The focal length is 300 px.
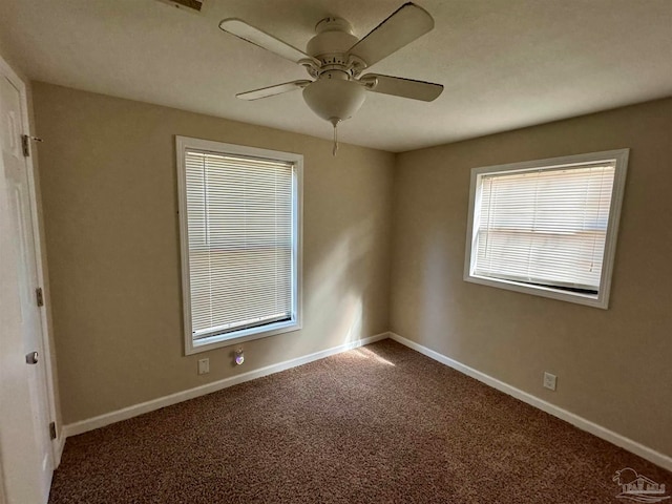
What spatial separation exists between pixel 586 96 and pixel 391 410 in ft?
8.30

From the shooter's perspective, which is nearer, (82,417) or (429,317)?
(82,417)

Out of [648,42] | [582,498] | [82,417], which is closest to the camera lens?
[648,42]

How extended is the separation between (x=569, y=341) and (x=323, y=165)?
2555 mm

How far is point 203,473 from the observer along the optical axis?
1821 mm

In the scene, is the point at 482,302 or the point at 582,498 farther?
the point at 482,302

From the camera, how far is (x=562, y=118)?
2.23m

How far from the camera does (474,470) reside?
188 centimetres

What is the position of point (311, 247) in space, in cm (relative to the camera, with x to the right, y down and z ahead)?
(-25, -5, 307)

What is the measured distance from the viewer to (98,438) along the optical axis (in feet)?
6.77

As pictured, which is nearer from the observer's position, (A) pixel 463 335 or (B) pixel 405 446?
(B) pixel 405 446

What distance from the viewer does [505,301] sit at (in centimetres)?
270

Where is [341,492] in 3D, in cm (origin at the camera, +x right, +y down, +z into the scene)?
(3, 135, 171)

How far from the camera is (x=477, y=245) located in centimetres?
293

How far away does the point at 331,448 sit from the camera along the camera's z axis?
204 cm

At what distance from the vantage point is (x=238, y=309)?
2779mm

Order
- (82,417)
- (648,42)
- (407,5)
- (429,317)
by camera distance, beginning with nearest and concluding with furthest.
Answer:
(407,5)
(648,42)
(82,417)
(429,317)

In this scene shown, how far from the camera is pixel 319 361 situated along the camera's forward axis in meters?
3.25

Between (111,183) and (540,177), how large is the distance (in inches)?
126

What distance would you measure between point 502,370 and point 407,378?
2.77 feet

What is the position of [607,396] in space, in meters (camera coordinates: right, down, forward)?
(1.91, 1.01, 2.14)

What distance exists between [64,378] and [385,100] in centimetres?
280

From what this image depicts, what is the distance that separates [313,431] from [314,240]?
1.66 m
